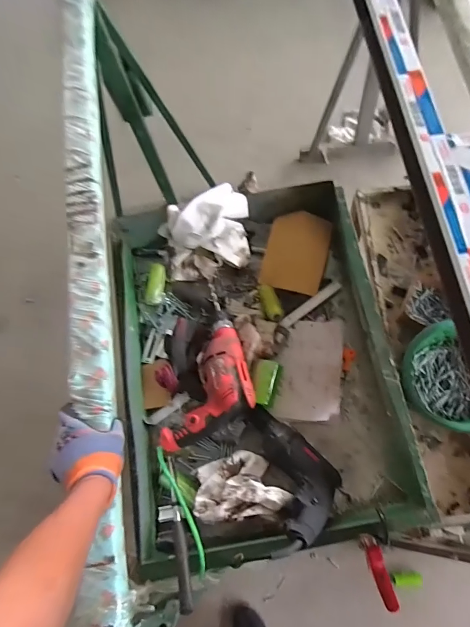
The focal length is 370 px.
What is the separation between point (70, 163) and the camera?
81.5cm

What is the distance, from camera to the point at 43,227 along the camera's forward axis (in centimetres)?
200.3

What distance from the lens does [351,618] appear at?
3.361ft

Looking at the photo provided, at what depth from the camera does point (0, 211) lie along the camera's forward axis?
5.908 feet

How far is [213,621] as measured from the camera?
41.97 inches

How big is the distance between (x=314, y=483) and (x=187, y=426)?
0.802 feet

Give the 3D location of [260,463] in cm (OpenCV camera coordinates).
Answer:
(4.8, 27.6, 63.3)

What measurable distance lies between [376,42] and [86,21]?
662 millimetres

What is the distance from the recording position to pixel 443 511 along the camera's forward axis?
0.648m

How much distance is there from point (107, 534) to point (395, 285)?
784 mm

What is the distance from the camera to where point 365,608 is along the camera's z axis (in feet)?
3.366

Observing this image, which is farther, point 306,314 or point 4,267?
point 4,267

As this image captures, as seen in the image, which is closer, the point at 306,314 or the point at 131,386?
the point at 131,386

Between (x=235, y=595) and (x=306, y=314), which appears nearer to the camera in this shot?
(x=306, y=314)

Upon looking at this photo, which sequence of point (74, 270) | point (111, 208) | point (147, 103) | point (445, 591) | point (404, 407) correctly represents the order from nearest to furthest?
point (404, 407), point (74, 270), point (445, 591), point (147, 103), point (111, 208)

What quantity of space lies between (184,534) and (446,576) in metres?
1.022

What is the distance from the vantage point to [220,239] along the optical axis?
0.799 metres

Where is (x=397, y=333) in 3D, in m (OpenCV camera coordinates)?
(0.379, 0.049, 0.825)

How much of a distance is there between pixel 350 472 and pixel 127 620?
428mm

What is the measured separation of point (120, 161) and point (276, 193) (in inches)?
39.86

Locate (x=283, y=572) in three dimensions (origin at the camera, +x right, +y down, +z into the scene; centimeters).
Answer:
(16.3, 87.9, 110.5)

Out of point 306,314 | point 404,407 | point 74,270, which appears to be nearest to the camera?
point 404,407

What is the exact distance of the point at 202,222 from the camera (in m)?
0.800
